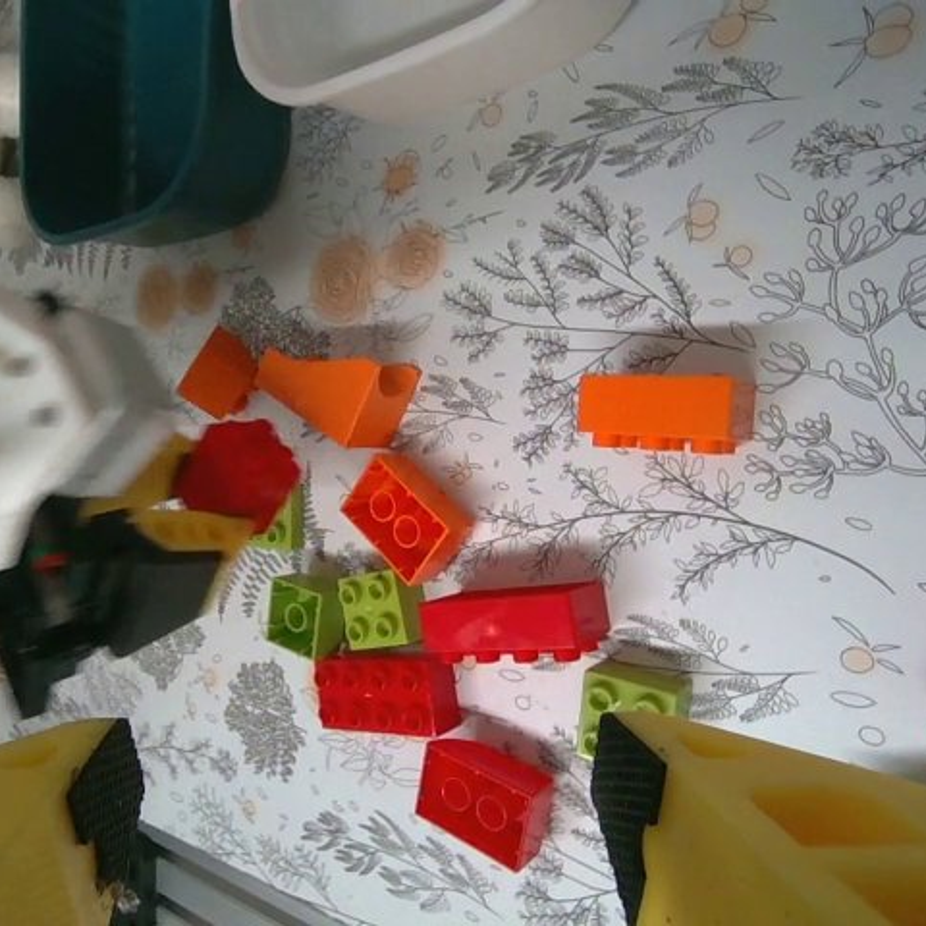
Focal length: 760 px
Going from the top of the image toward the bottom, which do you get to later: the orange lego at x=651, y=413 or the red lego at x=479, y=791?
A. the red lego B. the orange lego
A.
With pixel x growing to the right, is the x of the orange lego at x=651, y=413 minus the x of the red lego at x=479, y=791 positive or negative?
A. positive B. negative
A.
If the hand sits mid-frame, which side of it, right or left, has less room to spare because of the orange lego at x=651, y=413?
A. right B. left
A.
